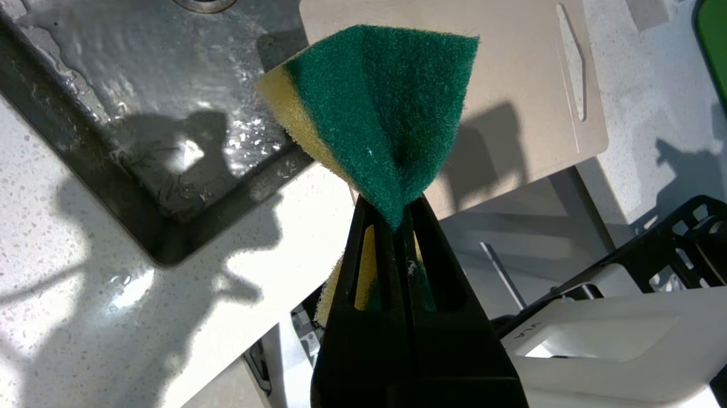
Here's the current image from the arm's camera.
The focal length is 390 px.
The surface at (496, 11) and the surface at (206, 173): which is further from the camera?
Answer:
surface at (206, 173)
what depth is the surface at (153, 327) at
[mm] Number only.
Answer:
331
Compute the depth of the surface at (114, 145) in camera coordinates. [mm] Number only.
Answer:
418
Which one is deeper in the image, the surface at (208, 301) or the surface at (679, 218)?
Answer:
surface at (679, 218)
